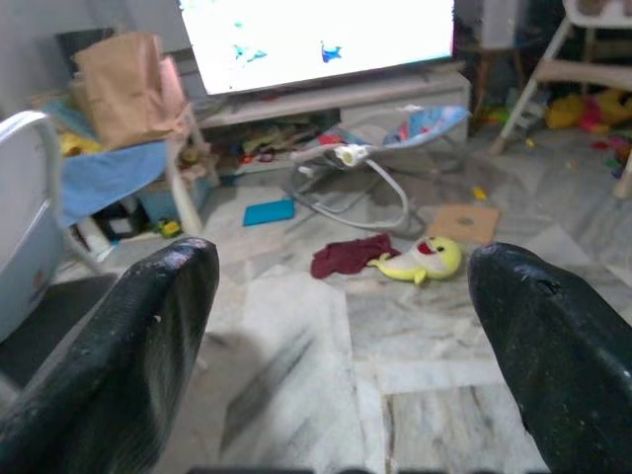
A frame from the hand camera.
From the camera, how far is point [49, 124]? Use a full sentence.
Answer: In this image, the depth of point [49, 124] is roughly 58.8 centimeters.
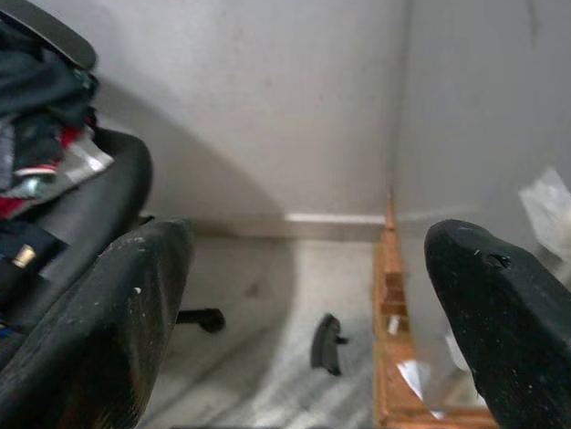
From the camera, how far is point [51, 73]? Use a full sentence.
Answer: In this image, the depth of point [51, 73] is roughly 47.0 centimeters.
